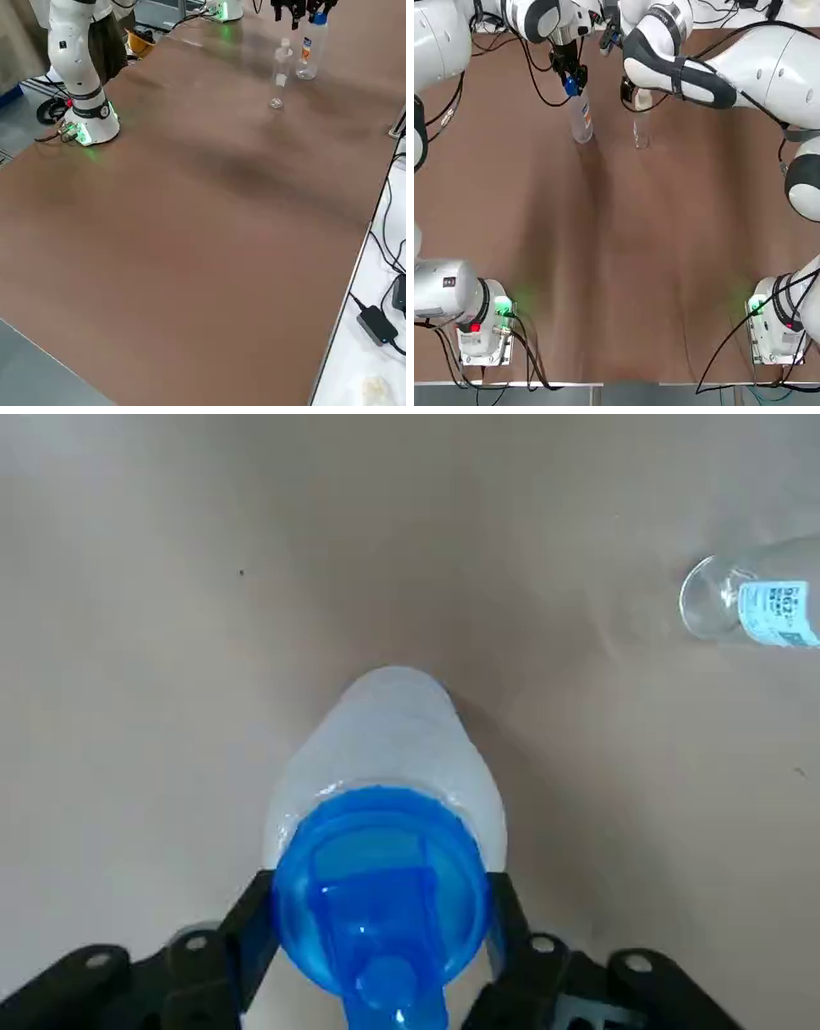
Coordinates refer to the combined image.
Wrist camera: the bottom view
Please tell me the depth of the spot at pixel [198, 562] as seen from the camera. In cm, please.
34.5 cm
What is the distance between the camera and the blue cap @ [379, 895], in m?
0.131 m
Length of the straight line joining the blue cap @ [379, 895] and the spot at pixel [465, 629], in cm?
26.0 cm
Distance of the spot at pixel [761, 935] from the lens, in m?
0.419 m
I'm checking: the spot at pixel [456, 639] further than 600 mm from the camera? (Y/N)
N
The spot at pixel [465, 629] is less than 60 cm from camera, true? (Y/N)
Y
